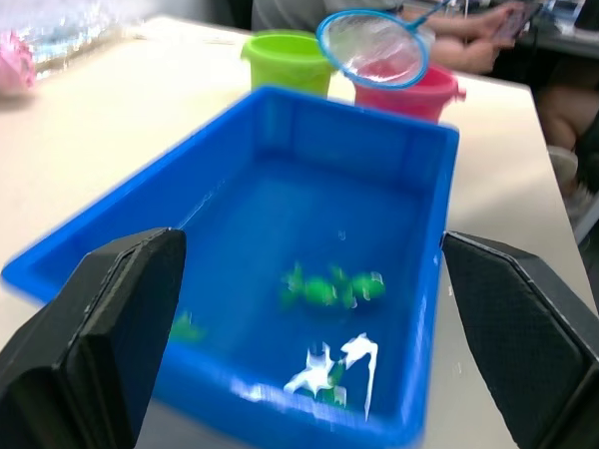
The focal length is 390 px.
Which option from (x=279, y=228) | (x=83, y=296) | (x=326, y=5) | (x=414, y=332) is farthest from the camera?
(x=326, y=5)

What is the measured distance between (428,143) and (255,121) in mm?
164

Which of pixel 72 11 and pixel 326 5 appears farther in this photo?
pixel 326 5

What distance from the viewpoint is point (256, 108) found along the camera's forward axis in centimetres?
37.1

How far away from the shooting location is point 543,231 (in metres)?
0.389

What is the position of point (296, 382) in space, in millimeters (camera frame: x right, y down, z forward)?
(-2, 87, 219)

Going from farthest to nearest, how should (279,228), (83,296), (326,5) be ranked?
1. (326,5)
2. (279,228)
3. (83,296)

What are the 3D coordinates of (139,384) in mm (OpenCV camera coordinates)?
(-29, 28, 70)

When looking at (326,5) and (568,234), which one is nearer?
(568,234)

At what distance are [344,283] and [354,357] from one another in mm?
60

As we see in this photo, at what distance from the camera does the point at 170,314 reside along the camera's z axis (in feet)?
0.293

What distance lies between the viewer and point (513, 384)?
7.3 cm

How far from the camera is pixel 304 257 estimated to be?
304 mm

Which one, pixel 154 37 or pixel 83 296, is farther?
pixel 154 37

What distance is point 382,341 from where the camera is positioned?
0.798ft

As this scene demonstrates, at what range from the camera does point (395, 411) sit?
14.9 centimetres

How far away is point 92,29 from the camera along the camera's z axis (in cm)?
71.6

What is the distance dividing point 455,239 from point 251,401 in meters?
0.097

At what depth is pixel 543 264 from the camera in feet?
0.239

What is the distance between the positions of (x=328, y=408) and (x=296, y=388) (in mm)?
79

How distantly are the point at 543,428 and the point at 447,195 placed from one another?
0.696ft

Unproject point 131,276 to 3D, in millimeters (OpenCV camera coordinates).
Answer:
(-29, 9, 68)

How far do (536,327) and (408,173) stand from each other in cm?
31.7
